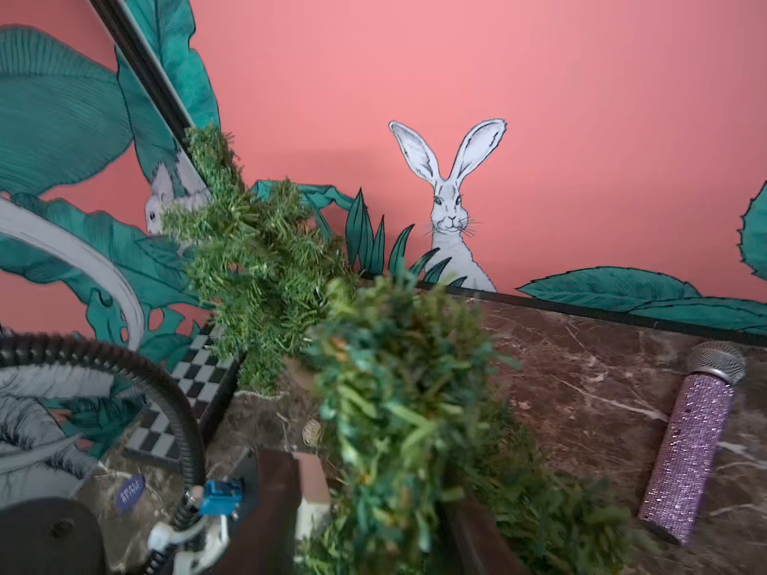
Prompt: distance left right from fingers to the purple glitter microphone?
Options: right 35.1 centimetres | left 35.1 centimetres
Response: right 35.1 centimetres

